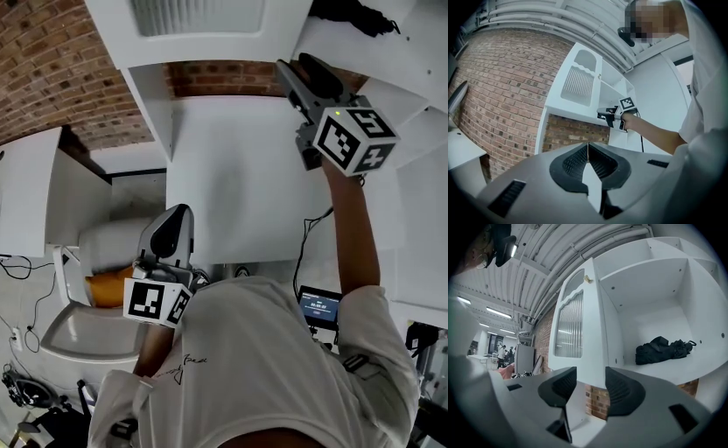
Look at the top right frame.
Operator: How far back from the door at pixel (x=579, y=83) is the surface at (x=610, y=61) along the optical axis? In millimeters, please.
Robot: Around 839mm, I think.
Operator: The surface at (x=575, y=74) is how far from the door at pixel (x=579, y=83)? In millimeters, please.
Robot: They're about 65mm apart.
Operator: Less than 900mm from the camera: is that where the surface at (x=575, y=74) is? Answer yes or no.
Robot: yes
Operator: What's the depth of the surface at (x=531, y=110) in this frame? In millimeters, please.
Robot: Roughly 474mm.
